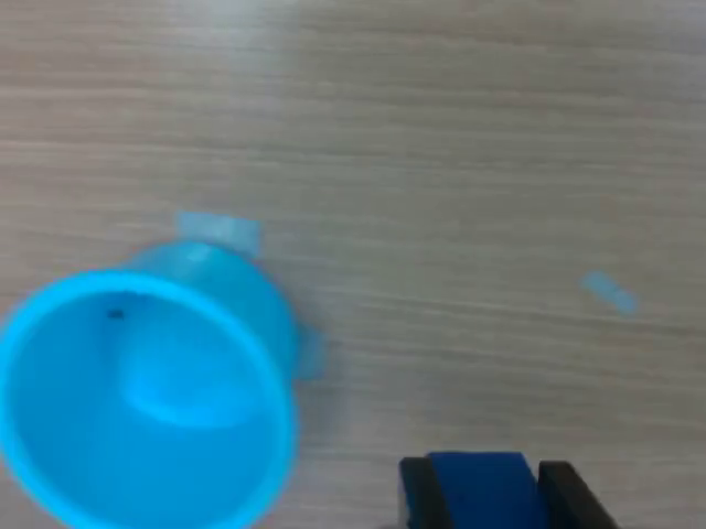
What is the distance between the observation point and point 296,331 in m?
0.281

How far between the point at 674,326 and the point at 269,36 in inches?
7.72

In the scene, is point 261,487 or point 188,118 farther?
point 188,118

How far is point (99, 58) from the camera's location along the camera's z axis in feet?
0.843

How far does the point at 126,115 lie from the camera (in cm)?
26.2

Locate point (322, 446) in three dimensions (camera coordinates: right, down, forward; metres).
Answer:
(-0.013, 0.080, 0.300)

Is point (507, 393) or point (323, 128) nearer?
point (323, 128)

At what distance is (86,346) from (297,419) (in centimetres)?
9.3

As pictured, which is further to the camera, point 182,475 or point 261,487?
point 182,475

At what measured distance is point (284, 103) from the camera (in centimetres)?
25.8

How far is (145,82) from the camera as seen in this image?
25.8 cm

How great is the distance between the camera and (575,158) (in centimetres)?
25.8

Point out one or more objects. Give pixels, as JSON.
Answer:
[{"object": "blue cube", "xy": [481, 490]}]

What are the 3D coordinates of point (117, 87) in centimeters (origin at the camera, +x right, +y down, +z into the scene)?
(-8.9, -6.8, 26.0)

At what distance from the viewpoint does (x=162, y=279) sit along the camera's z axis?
0.205 metres

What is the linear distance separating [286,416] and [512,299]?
0.112 metres

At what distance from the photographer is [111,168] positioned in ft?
0.882

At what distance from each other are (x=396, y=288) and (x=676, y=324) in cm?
11.4
